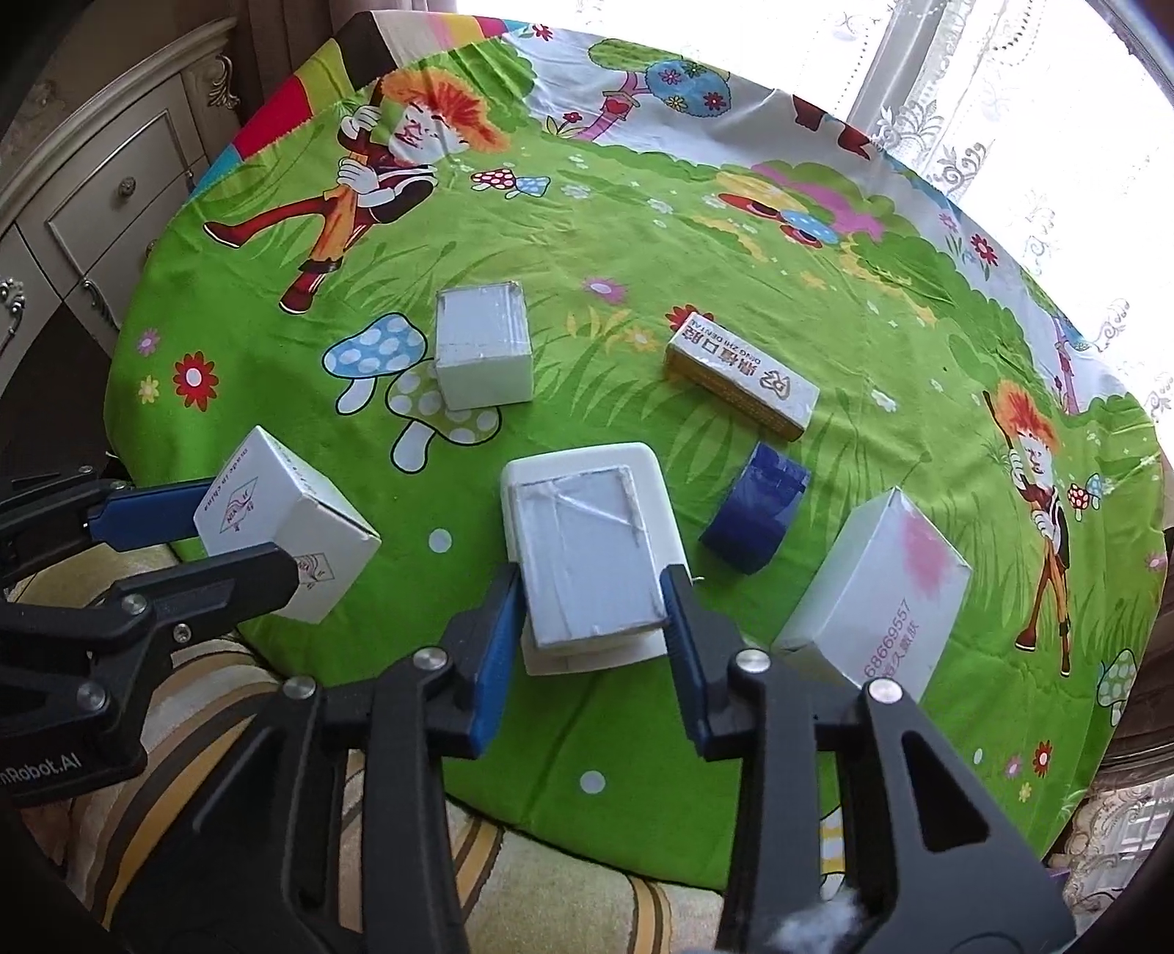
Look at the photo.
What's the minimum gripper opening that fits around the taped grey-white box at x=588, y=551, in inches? I'd say 1.3 inches.
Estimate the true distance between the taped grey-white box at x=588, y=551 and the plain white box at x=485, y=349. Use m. Close to 0.102 metres.
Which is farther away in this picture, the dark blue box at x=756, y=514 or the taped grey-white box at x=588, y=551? The dark blue box, I'd say.
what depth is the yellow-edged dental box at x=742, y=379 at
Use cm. The depth is 20.7 centimetres.
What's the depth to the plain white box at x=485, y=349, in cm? 17.4 centimetres from the camera.
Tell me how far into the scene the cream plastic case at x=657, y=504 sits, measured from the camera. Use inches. About 6.5 inches from the camera.
